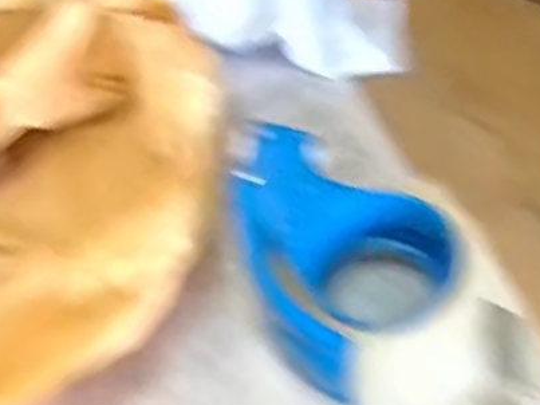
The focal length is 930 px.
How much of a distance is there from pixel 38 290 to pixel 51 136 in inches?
4.92

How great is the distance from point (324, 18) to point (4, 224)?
0.246 metres

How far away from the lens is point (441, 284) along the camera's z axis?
451mm

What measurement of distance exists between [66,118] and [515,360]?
0.302 m

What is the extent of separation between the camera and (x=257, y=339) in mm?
482

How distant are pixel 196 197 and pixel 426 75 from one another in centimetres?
18.9

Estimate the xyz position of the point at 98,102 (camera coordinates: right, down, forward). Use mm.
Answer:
(-107, -63, 591)

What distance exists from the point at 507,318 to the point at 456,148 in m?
0.125

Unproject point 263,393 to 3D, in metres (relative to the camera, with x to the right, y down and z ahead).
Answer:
(-0.003, 0.095, 0.474)

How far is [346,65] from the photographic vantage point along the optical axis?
60.8cm

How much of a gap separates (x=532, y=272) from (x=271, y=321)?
0.474ft

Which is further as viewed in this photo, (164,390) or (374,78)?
(374,78)

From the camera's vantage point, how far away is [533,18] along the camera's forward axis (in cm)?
62.6

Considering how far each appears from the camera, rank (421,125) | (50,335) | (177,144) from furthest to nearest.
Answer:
(421,125) > (177,144) > (50,335)

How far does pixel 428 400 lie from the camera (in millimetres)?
460

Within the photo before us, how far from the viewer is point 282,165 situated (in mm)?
495

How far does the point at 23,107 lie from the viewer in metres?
0.535

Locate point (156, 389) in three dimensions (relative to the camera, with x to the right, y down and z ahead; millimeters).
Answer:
(-57, 94, 481)

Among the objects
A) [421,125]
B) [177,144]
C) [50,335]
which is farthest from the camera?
[421,125]

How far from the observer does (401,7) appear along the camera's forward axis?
0.643 metres

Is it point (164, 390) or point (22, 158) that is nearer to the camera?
point (164, 390)

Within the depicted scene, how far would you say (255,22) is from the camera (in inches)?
24.50

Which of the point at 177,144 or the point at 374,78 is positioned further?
the point at 374,78
